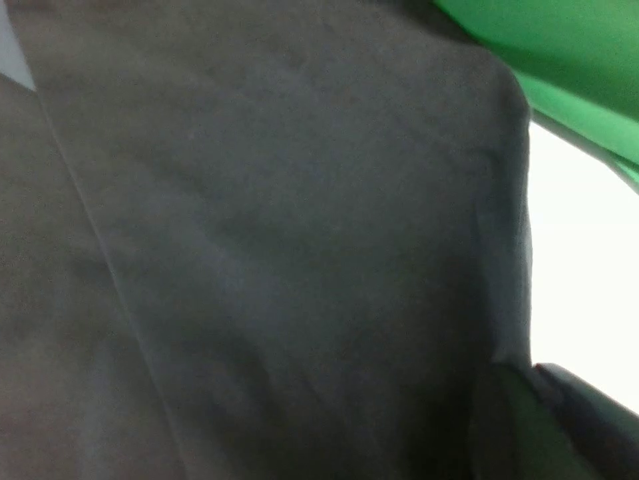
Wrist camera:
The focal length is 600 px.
- depth from camera for pixel x=388, y=118
(1) 1696mm (2) 227mm (3) 867mm (4) 443mm
- (2) 227mm
- Report the depth value at pixel x=122, y=216.
(1) 371mm (2) 223mm
- (2) 223mm
- What's the spatial distance between pixel x=571, y=118 and pixel x=20, y=30?
(1) 219mm (2) 125mm
- (1) 219mm
- Quick check: how far is pixel x=122, y=216 from pixel x=388, y=118?
(1) 105mm (2) 57mm (3) 197mm (4) 30mm
- (1) 105mm
- is pixel x=325, y=280 further away than 90mm from cam
(1) No (2) Yes
- (2) Yes
- Which is at a greater distance from the camera, pixel x=168, y=363 or pixel x=20, y=30?
(1) pixel x=20, y=30 (2) pixel x=168, y=363
- (1) pixel x=20, y=30
- I'd like to know the distance between pixel x=168, y=363 and pixel x=325, y=280.
(1) 126mm (2) 61mm
- (2) 61mm
